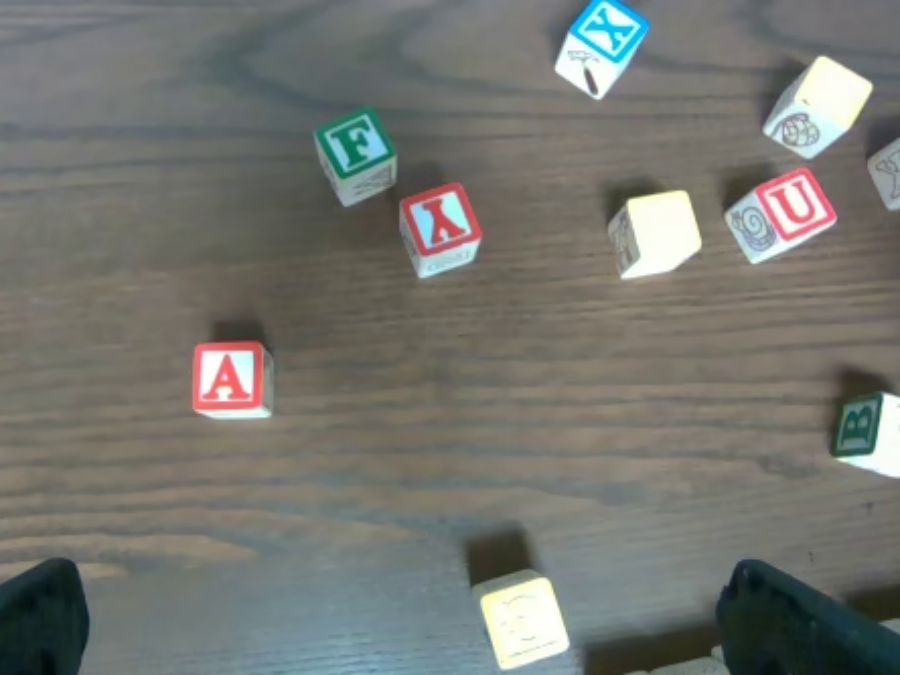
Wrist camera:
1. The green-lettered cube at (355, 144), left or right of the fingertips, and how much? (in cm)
Left: 2 centimetres.
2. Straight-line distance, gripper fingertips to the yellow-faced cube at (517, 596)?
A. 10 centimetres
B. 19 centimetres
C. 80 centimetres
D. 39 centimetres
B. 19 centimetres
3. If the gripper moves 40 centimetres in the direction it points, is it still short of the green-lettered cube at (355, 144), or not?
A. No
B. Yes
A. No
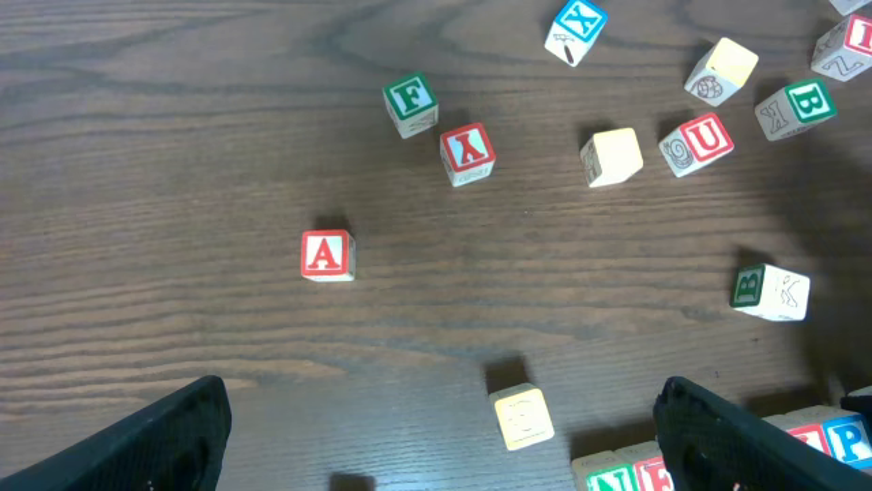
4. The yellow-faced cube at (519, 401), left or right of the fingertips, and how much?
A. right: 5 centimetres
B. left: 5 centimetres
A. right: 5 centimetres
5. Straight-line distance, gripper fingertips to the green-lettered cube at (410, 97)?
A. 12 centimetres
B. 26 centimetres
B. 26 centimetres
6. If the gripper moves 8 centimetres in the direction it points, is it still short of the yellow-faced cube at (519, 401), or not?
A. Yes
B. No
A. Yes
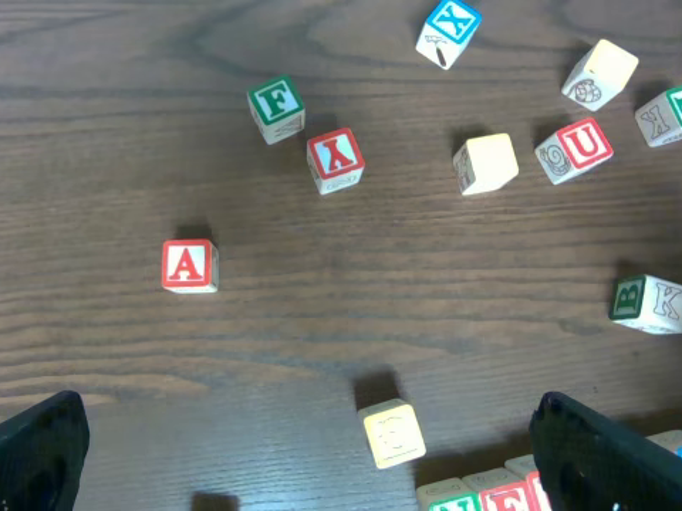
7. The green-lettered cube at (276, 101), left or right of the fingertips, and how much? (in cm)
Left: 2 centimetres.
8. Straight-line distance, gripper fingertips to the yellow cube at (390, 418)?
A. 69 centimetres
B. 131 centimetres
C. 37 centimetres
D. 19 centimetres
D. 19 centimetres
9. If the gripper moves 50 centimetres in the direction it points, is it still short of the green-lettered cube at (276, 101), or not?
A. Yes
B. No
B. No
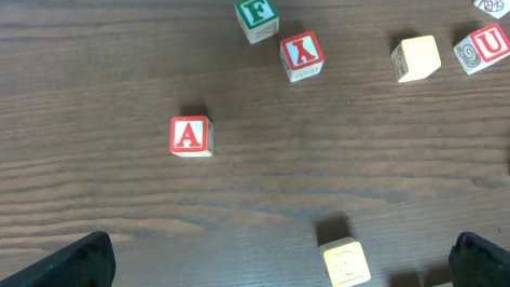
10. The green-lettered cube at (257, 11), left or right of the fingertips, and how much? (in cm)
Left: 2 centimetres.
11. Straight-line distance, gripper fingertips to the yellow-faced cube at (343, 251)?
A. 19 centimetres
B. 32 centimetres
A. 19 centimetres
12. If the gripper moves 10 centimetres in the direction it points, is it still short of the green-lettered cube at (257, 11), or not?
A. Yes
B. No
A. Yes
